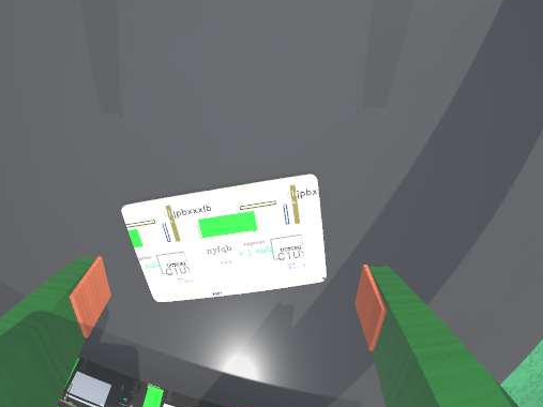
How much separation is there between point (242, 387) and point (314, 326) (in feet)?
0.22

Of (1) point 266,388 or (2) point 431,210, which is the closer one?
(2) point 431,210

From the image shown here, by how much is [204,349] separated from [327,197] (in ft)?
0.35

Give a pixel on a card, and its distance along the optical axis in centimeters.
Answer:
[230,239], 14.9 centimeters

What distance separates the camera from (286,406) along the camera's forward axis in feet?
0.66

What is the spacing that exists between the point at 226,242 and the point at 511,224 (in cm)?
14.9

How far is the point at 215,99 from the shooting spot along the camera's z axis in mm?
126

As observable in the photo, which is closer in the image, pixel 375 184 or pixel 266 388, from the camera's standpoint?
pixel 375 184

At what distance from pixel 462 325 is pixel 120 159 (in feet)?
0.68

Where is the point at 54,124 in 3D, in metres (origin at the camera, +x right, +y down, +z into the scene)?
(-0.094, -0.035, 0.125)

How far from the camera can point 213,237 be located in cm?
14.8

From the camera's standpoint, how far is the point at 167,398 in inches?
7.29

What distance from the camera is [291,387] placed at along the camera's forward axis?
192mm

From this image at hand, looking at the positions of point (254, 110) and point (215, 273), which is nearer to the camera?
point (254, 110)

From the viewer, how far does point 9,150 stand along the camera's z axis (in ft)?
0.42

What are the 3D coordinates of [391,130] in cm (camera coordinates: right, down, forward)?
(4.9, -3.0, 13.3)

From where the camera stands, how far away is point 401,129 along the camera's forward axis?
133 millimetres

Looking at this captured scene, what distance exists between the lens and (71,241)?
14.7 centimetres
